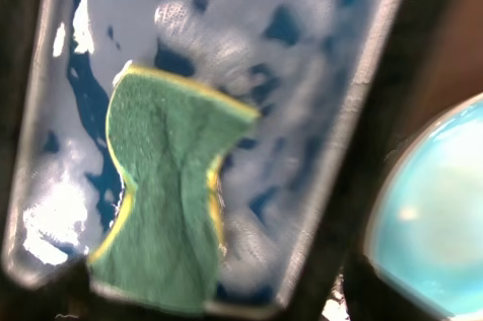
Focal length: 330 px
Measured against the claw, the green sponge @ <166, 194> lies left.
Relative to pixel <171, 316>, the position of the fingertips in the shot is higher.
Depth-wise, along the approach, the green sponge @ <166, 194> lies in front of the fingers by 6.5 cm.
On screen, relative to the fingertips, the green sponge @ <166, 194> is higher.
